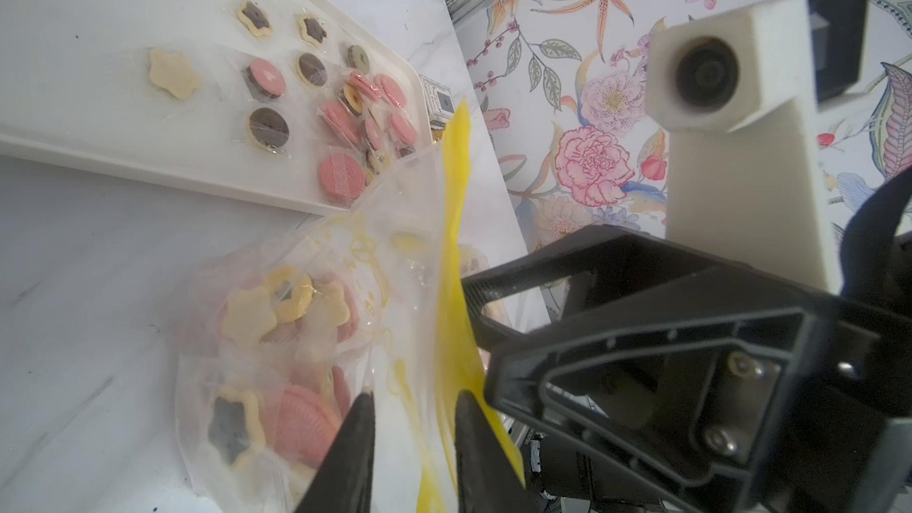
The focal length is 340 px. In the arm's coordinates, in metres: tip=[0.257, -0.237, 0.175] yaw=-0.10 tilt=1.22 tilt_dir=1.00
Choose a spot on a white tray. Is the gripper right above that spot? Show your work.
White tray: pixel (46, 24)
Going straight down, the gripper lands at: (417, 412)
Offset right in the picture ~ -0.125 m
Offset up in the picture ~ 0.172 m
Picture right, in the arm's axes = (cos(yaw), sin(yaw)) = (cos(-0.10), sin(-0.10)) = (0.995, -0.100)
Picture up, in the arm's axes = (-sin(yaw), cos(yaw)) = (0.100, 0.995)
Move = offset right * picture right + offset up * picture up = -0.125 * (0.995, -0.100) + 0.172 * (0.100, 0.995) = (-0.107, 0.184) m
New position = tip + move = (0.257, -0.237) + (-0.107, 0.184) = (0.150, -0.053) m
Distance to move = sqrt((-0.107)**2 + 0.184**2) = 0.213 m
Lined up (within 0.02 m)? 0.213 >= 0.02, so no
